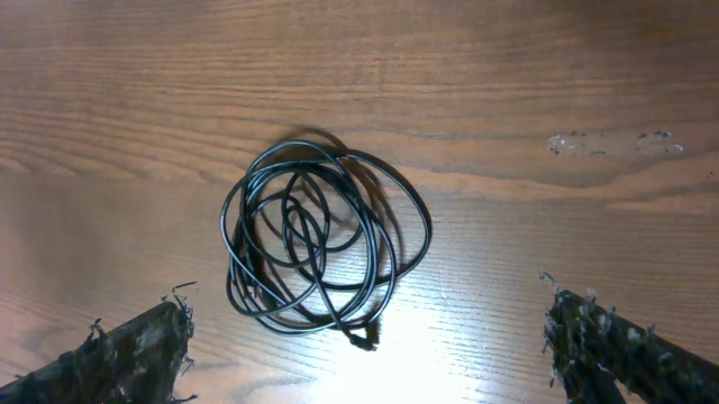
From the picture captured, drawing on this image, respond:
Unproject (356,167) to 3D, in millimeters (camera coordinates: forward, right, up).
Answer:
(309, 0, 27)

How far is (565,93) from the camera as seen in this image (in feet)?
0.85

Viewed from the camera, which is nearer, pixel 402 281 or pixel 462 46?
pixel 462 46

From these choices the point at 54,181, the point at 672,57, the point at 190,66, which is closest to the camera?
the point at 672,57

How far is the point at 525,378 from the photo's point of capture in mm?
285

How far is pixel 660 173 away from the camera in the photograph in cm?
24.7

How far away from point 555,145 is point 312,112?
0.19 meters

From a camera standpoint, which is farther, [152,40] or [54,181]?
[54,181]

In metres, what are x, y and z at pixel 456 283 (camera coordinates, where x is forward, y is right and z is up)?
(0.294, 0.081, -0.067)

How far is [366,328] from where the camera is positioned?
1.052ft

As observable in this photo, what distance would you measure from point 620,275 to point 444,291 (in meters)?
0.13

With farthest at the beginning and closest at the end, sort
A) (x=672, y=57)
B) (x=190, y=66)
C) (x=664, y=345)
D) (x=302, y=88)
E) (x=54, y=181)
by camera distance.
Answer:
(x=54, y=181)
(x=190, y=66)
(x=302, y=88)
(x=672, y=57)
(x=664, y=345)

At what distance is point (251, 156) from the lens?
0.34 m

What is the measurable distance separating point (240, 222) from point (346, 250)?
0.327ft

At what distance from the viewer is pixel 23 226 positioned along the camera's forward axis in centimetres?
43.9

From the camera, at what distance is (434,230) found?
0.969 feet

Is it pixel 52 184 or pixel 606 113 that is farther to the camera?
pixel 52 184

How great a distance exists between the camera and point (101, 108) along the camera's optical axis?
385mm

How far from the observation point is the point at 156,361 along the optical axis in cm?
8.4

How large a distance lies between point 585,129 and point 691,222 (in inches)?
3.63

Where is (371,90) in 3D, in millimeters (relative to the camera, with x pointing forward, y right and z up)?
(299, 12, 90)

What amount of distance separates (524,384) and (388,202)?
180 millimetres

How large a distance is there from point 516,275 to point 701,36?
19.7 centimetres
